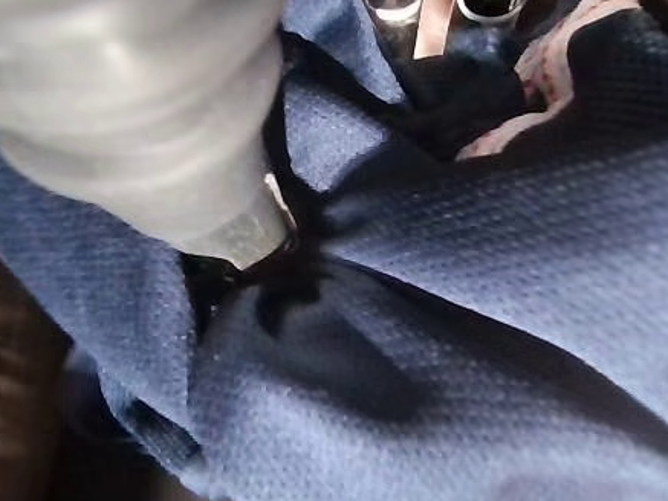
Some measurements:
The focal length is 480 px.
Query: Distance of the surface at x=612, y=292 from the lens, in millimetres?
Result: 71 millimetres
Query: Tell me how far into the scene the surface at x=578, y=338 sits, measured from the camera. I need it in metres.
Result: 0.070 metres
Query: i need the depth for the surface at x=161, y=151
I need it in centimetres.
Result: 6.3 centimetres
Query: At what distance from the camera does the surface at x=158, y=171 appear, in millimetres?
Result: 66 millimetres
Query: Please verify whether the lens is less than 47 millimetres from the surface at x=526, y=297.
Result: No
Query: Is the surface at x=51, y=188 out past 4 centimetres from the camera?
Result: Yes
